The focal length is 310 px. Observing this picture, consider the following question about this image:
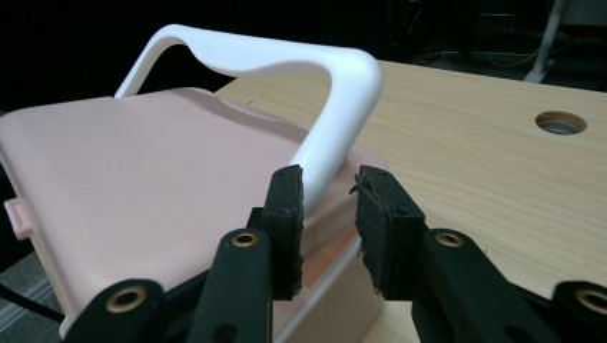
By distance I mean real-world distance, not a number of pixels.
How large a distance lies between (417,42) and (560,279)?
1.909 m

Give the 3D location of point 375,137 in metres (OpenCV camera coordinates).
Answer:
(0.099, -0.045, 0.426)

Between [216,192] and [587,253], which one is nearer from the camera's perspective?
[216,192]

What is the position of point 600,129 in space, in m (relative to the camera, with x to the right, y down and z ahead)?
(0.344, -0.048, 0.357)

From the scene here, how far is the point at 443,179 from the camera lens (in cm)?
35.0

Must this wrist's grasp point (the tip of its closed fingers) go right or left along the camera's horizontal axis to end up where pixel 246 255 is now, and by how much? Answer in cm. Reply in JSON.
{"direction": "left", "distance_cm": 2.0}

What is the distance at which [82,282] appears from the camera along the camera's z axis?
0.297 ft

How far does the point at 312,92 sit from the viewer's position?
0.552 m

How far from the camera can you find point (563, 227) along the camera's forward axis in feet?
0.920

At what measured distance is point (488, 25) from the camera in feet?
6.114

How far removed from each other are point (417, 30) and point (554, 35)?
696mm

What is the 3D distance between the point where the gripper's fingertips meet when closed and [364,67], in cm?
4.8

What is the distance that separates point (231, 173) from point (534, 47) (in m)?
2.124

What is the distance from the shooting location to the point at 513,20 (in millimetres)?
1763

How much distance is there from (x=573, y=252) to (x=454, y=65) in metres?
1.773

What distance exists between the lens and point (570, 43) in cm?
152.6

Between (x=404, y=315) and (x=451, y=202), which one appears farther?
(x=451, y=202)

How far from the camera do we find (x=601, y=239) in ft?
0.874

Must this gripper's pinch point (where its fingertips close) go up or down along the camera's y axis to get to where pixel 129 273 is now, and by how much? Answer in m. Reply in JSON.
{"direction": "down", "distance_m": 0.025}

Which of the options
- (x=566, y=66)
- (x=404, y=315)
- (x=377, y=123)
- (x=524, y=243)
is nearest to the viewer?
(x=404, y=315)

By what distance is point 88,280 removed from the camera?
0.092m

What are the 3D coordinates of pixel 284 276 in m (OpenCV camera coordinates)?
(-0.004, 0.025, 0.073)

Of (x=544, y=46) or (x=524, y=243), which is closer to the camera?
(x=524, y=243)

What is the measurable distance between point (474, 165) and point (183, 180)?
12.92 inches

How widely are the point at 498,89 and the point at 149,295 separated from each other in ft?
1.723

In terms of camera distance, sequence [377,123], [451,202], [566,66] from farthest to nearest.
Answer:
[566,66] → [377,123] → [451,202]

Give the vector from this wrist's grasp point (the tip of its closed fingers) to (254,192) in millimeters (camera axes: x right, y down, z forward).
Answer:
(-30, 3, 21)
